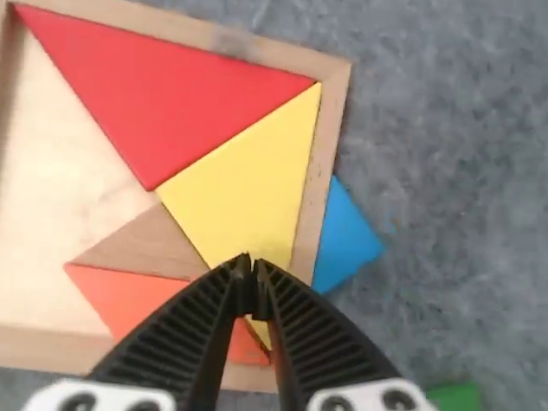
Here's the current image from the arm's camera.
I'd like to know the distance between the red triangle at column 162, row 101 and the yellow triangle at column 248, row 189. 40 millimetres
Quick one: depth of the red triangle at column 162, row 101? 127 millimetres
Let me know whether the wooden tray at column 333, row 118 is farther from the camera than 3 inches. yes
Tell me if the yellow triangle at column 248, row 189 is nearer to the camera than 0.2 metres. yes
